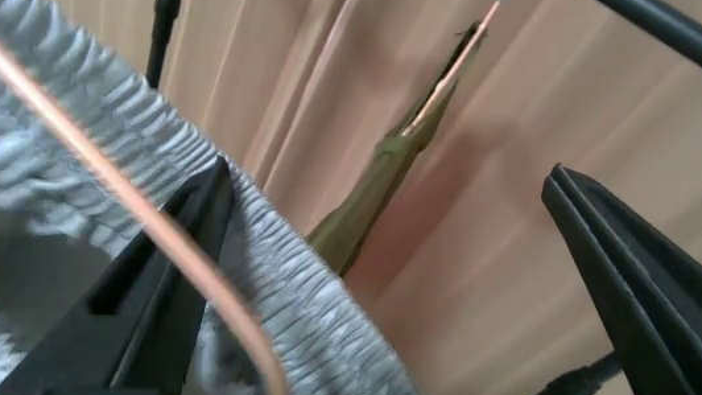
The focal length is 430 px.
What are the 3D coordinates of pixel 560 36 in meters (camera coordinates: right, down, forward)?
(0.288, -0.222, 0.583)

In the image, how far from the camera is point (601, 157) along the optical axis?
2.030ft

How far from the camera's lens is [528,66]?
62.0 cm

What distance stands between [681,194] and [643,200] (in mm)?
46

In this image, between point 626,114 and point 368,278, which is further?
point 368,278

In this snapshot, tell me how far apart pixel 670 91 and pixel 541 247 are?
0.982 ft

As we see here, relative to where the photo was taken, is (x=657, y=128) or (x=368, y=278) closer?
(x=657, y=128)

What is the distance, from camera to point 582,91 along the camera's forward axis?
596mm

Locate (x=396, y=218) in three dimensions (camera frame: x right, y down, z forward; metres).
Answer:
(0.090, 0.041, 0.845)

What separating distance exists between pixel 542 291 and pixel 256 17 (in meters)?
0.75

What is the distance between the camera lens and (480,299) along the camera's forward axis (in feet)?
2.70

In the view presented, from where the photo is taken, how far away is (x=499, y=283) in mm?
788

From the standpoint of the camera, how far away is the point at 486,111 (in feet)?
2.23

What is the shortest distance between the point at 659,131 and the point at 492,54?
24.9 centimetres

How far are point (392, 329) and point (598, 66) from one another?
2.194ft

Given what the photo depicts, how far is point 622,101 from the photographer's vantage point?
0.57 m

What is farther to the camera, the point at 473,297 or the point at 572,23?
the point at 473,297

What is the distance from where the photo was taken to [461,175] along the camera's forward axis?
0.74 metres

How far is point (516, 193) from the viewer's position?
704 millimetres

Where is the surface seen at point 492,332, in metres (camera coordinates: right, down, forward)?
(0.277, 0.263, 0.833)

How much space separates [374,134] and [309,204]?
0.844ft
